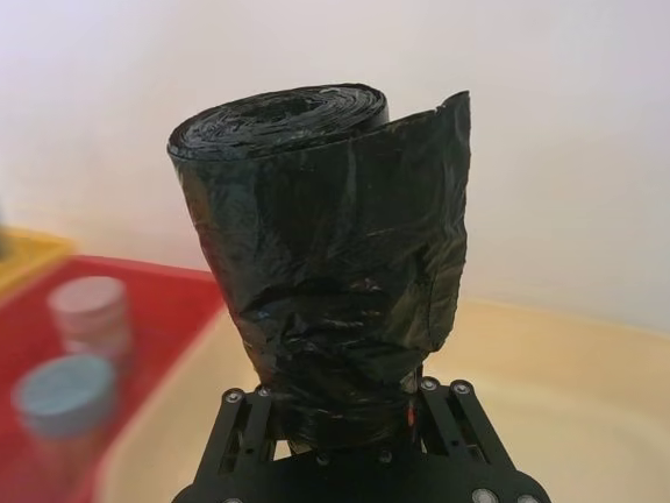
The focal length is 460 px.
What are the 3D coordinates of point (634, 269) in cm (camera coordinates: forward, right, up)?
(35.3, 23.1, -1.4)

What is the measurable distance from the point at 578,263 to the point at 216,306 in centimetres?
30.1

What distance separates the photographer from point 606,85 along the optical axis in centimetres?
30.6

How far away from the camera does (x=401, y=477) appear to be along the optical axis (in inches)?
4.01

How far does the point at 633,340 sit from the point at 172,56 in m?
0.437

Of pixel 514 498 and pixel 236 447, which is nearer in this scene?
pixel 514 498

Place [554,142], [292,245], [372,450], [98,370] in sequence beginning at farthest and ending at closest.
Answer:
1. [554,142]
2. [98,370]
3. [372,450]
4. [292,245]

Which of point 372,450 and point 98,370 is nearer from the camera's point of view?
point 372,450

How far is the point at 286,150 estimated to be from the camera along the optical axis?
71 millimetres

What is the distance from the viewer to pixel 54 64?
0.431 metres

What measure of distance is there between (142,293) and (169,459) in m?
0.173

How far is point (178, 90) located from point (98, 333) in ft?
0.726

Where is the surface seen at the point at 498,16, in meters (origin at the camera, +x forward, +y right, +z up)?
(0.309, 0.110, 0.158)

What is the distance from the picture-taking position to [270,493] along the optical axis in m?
0.101

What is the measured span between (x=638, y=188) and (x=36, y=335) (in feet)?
1.574

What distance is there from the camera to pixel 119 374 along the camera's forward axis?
0.357 metres

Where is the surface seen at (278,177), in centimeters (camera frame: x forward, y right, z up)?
(7.2, -0.9, 1.2)

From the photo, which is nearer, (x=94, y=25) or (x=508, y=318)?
(x=508, y=318)

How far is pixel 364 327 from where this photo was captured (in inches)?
3.62

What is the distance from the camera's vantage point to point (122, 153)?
1.490 ft

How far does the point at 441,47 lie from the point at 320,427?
0.298 metres

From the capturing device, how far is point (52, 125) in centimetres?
46.2

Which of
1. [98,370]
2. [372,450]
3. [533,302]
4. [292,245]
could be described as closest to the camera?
[292,245]
